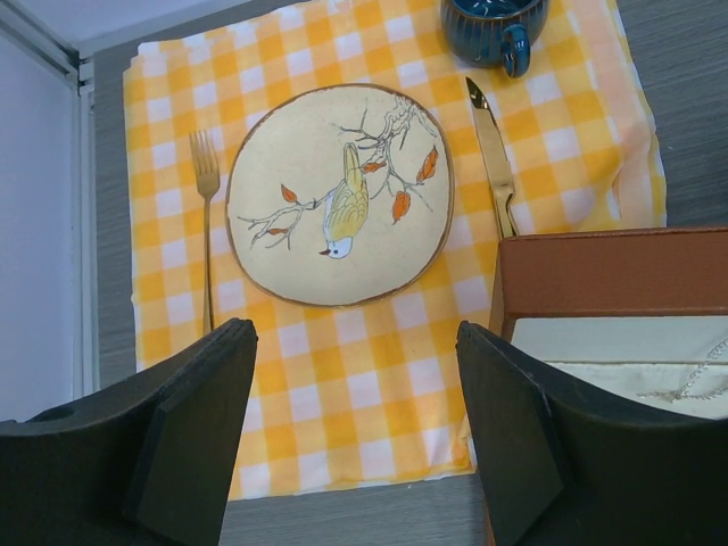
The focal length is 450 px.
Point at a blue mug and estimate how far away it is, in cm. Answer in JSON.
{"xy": [489, 33], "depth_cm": 34.2}
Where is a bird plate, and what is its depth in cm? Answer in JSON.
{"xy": [339, 188], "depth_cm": 38.6}
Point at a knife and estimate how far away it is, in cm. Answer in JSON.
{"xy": [498, 171], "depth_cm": 36.8}
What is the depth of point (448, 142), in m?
0.381
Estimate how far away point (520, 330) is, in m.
0.166
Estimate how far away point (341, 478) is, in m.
0.342
